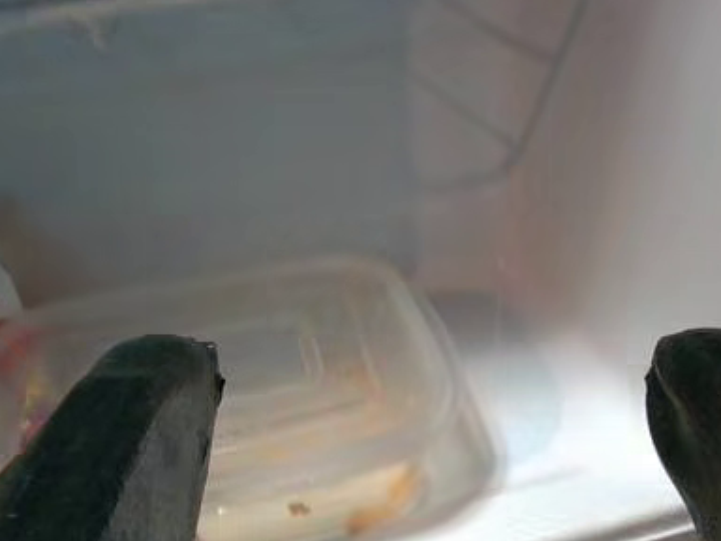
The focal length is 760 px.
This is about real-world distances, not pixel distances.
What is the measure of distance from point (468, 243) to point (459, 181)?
0.036 meters

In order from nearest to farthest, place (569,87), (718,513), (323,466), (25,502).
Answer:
(25,502) → (718,513) → (323,466) → (569,87)

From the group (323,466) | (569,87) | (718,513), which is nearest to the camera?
(718,513)

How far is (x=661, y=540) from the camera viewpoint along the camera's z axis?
27.1 cm

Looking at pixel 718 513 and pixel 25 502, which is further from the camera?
pixel 718 513

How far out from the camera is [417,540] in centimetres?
27.0

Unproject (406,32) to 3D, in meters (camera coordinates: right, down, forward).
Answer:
(0.022, -0.113, 0.366)

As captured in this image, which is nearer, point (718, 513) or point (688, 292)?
point (718, 513)

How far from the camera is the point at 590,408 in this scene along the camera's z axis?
32.2 centimetres

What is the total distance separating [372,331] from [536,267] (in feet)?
0.426

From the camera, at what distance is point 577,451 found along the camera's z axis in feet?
0.996

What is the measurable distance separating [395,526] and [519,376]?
0.111 meters

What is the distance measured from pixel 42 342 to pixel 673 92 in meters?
0.265

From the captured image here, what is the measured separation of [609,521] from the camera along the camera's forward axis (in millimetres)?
273

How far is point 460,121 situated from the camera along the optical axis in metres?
0.392

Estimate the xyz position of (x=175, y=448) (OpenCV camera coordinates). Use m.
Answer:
(-0.019, 0.018, 0.078)

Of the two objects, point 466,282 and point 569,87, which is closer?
point 569,87

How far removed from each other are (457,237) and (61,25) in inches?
8.67

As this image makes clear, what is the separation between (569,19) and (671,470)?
0.853 feet

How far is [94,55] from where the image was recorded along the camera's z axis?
0.343m

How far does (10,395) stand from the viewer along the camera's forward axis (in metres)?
0.288

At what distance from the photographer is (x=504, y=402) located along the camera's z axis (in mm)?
337

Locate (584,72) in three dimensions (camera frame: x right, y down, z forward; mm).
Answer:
(94, -82, 316)
